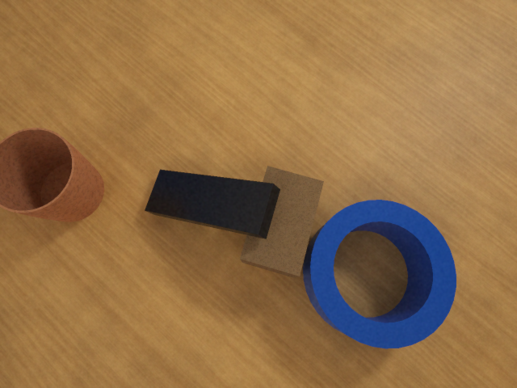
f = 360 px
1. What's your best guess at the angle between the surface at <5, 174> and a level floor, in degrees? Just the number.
87
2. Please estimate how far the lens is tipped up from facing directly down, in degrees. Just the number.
14
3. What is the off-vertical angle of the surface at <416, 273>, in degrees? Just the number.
0
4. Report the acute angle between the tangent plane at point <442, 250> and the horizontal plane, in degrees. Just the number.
0
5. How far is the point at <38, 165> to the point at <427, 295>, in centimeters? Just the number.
34.6
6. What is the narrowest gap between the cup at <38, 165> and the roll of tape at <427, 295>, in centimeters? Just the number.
19.1
